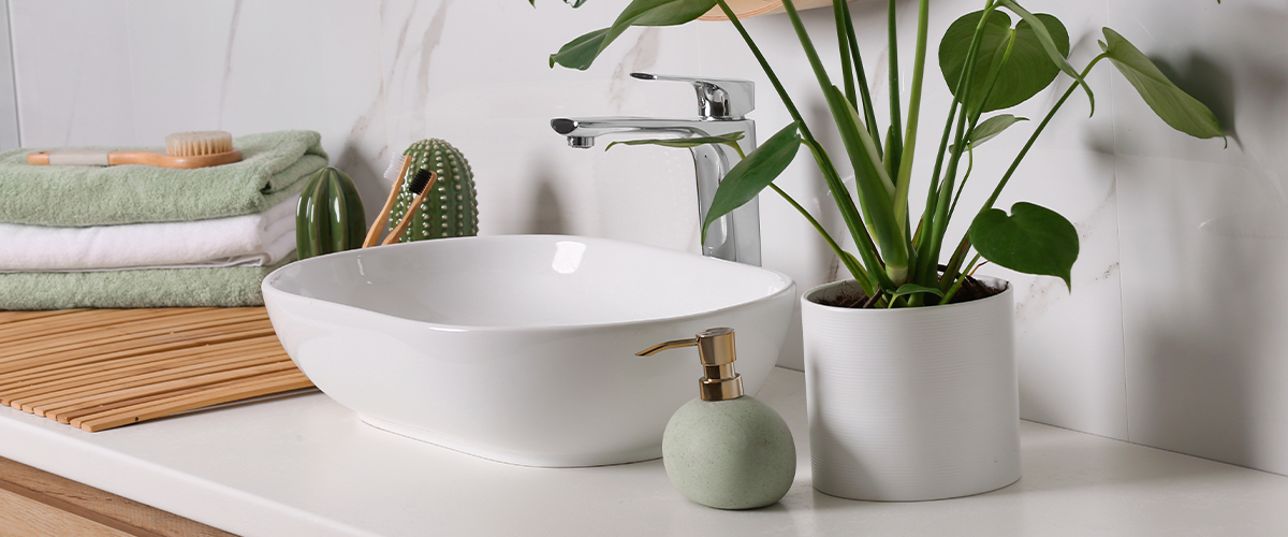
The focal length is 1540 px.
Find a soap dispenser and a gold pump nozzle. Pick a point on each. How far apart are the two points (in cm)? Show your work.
Soap dispenser: pixel (726, 435), depth ≈ 109.5 cm
Gold pump nozzle: pixel (711, 362), depth ≈ 111.5 cm
Offset in the image plane ≈ 5.2 cm
Depth offset = 111.5 − 109.5 = 2.0 cm
Distance = √(offset in the image plane² + depth offset²) = √(5.2² + 2.0²) = 5.6 cm
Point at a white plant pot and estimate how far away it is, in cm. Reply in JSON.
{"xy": [912, 396], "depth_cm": 110.6}
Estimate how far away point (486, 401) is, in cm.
120.7
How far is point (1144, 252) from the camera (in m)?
1.22
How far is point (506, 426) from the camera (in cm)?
121.4
